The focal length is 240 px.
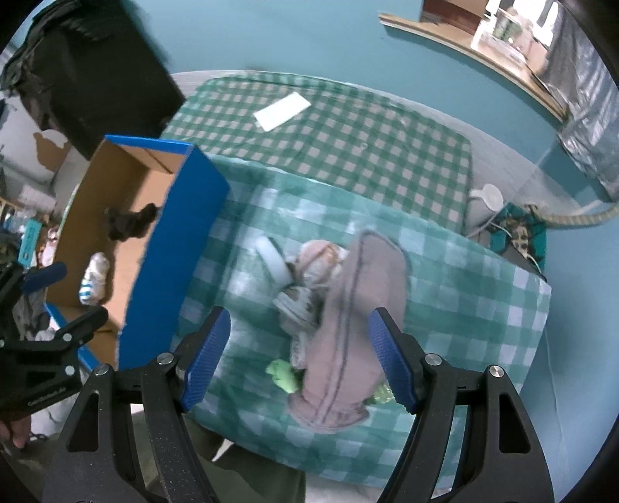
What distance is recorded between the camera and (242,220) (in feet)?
1.035

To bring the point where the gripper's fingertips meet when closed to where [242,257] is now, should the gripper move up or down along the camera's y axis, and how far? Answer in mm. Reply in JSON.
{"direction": "up", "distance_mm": 28}

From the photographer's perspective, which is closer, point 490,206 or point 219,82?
point 490,206

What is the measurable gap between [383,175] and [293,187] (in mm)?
455

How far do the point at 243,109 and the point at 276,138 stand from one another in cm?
23.0

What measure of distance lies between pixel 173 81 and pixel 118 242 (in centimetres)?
109.1

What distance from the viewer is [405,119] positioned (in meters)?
0.678

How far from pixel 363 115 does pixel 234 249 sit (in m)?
0.679

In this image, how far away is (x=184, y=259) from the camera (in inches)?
10.85

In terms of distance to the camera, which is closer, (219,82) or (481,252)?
(481,252)

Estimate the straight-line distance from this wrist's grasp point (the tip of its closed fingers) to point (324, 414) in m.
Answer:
0.133

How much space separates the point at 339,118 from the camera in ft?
2.327

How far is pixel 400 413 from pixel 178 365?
296 mm

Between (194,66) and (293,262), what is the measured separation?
110.3 centimetres

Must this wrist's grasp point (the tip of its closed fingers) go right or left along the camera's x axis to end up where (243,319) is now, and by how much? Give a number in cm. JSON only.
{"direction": "left", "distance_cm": 7.2}

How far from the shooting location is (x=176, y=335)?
291 mm

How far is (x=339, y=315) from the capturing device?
21.0cm

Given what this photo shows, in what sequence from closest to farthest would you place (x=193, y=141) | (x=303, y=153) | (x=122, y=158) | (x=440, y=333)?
(x=440, y=333) < (x=122, y=158) < (x=303, y=153) < (x=193, y=141)

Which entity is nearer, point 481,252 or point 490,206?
point 481,252

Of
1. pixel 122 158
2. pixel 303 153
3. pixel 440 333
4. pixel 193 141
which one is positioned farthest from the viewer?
pixel 193 141

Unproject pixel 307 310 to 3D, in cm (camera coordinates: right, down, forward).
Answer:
(0.9, 6.3, 24.9)

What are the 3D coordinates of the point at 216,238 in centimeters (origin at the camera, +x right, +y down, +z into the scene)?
(-11.3, -1.7, 31.4)

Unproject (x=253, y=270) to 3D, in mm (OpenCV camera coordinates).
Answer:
(-58, 25, 300)

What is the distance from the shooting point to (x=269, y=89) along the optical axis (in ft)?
2.551

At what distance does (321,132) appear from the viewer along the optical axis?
70.2 centimetres

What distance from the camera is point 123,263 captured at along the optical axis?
0.325 metres

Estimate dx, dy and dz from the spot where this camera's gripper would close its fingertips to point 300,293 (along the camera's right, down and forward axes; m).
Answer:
(0.000, 0.010, 0.126)
